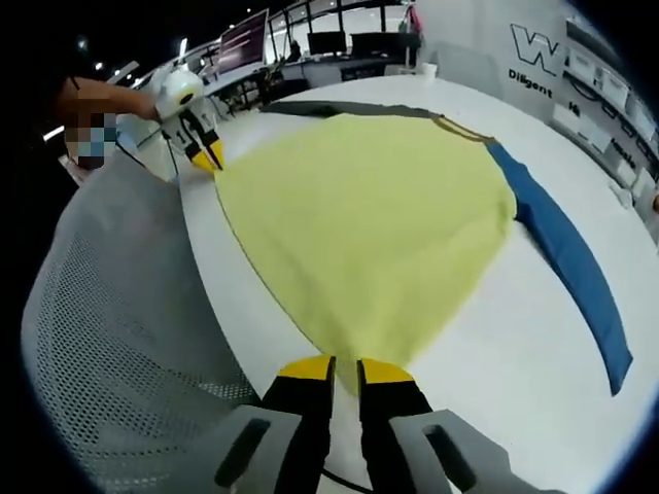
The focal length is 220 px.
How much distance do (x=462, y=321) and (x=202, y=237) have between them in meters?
0.27

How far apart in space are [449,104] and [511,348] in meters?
0.60

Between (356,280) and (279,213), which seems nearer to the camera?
(356,280)

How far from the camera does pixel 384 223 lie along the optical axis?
0.643ft

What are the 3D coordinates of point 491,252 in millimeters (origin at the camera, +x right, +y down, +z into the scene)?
(140, -4, 168)

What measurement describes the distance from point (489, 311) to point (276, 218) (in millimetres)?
214

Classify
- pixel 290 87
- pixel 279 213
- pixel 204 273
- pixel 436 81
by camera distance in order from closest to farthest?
1. pixel 204 273
2. pixel 279 213
3. pixel 436 81
4. pixel 290 87

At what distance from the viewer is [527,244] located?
0.17 metres

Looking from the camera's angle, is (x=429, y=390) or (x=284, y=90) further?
(x=284, y=90)

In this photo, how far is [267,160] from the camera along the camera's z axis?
28.8 cm

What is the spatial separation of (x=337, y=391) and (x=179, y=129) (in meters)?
0.38

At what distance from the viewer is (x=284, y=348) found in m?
0.14

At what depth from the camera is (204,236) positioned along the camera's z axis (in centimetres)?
21.4

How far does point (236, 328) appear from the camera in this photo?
0.15m

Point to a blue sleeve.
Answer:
[571, 268]

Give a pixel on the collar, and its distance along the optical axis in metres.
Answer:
(461, 128), 0.323 metres

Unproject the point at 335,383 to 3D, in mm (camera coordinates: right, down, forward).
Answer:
(-4, 83, 125)

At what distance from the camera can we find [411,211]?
0.20m

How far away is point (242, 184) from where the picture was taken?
25.9 cm

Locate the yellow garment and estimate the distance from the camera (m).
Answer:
(368, 222), 0.198 m
